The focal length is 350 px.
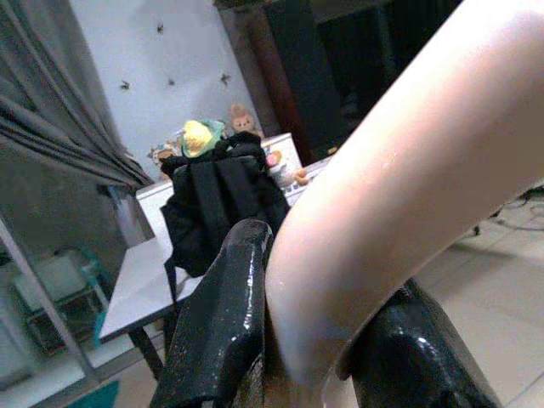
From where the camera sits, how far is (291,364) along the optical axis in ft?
0.210

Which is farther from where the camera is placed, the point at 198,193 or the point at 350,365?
the point at 198,193

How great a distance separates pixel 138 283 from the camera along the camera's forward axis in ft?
2.877

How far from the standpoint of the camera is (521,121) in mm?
58

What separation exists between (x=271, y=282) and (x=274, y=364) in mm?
16

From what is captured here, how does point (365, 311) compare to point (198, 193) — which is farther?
point (198, 193)

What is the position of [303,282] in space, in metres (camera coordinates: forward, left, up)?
(0.059, -0.006, -0.014)

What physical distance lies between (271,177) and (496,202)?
2.427ft

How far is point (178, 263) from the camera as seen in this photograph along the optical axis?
2.461ft

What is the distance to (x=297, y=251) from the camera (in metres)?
0.060

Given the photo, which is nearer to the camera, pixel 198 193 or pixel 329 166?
pixel 329 166

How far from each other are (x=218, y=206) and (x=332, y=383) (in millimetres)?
616

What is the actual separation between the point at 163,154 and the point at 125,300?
0.775 m

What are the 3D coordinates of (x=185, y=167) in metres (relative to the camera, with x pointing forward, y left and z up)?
(0.717, 0.175, 0.068)

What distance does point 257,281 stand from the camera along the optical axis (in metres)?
0.064

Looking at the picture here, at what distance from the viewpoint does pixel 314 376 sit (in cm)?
6.5

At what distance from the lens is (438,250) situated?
61 mm

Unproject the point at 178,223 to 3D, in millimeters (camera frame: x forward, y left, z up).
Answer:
(741, 197, -52)

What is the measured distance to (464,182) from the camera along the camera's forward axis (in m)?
0.062

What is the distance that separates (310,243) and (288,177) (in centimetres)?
78.5
